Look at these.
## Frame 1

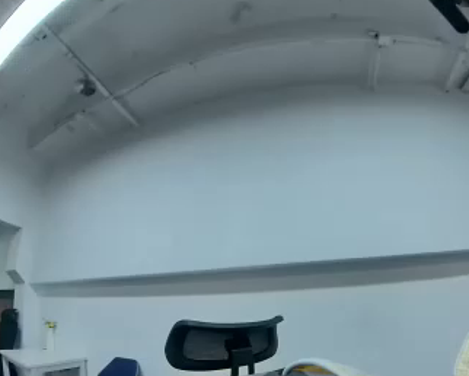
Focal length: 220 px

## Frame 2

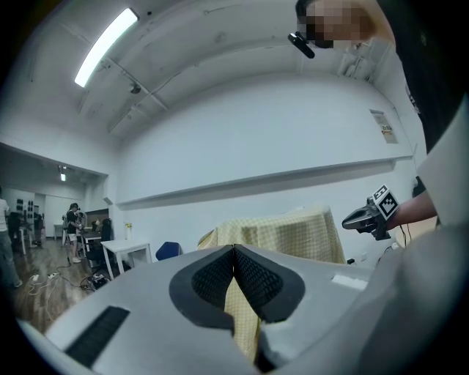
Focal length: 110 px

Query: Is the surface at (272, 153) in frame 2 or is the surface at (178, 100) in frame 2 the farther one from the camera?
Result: surface at (178, 100) in frame 2
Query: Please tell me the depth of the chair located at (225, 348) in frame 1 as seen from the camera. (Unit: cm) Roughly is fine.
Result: 48
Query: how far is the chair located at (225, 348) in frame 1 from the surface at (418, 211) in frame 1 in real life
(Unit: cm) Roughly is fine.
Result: 139
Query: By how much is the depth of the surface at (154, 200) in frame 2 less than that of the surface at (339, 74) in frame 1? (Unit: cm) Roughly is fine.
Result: 24
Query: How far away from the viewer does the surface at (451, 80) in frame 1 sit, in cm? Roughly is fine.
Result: 144
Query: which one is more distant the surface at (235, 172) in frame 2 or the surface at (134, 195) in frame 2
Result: surface at (134, 195) in frame 2
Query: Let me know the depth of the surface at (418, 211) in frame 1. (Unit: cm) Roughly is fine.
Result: 110
